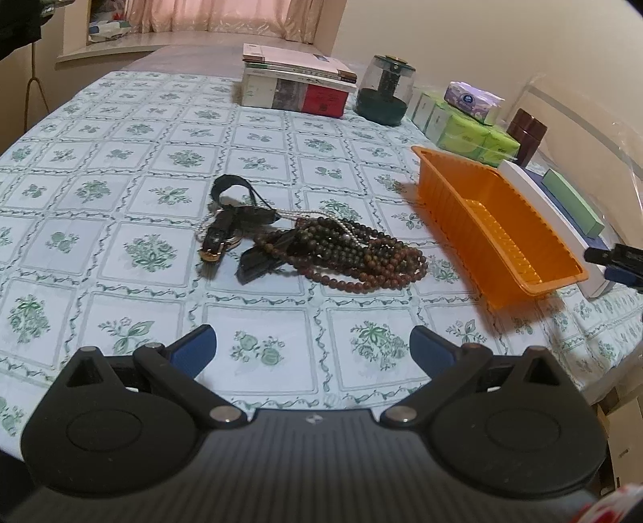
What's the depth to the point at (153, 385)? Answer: ~74 millimetres
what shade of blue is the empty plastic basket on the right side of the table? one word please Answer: orange
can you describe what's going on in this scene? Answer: a table covered with a patterned cloth has a pile of beaded strands and dark straps in the middle. around the far and right edges there are stacked books or boxes, a clear container with a dark lid, green packs and an empty plastic basket. the dark gripper fills the bottom of the view, and a curtained window is at the back.
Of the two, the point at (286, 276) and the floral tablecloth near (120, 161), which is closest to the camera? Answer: The point at (286, 276)
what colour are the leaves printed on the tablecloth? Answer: the printed leaves are green.
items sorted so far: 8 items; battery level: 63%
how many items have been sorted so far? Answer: 8 items so far
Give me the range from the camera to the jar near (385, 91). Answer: ~583 millimetres
